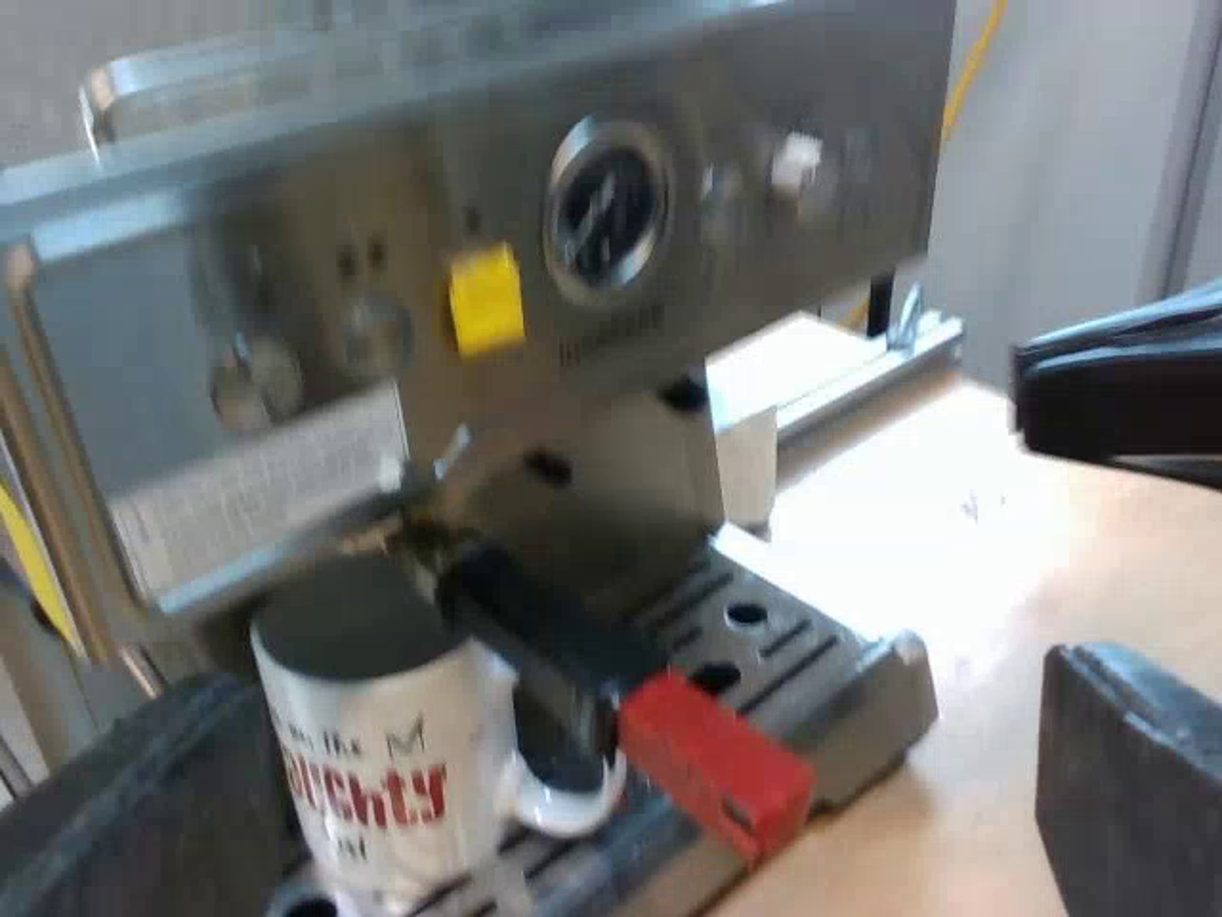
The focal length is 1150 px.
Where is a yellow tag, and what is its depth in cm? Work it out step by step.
Pixel: (485, 300)
Endpoints: (478, 251), (491, 350)
Span in pixels = sqrt((491 - 478)^2 + (350 - 251)^2) = 100 px
Physical span: about 2.4 cm
Depth = focal length * physical span / span in pixels = 1150 * 2.4 / 100 = 27.6 cm
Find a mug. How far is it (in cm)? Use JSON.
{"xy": [371, 765], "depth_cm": 36.6}
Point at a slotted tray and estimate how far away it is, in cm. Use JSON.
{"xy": [841, 688], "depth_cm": 47.9}
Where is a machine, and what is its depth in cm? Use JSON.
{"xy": [287, 344], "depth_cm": 24.6}
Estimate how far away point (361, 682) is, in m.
0.350
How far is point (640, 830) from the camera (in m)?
0.425
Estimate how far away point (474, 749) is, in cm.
38.4
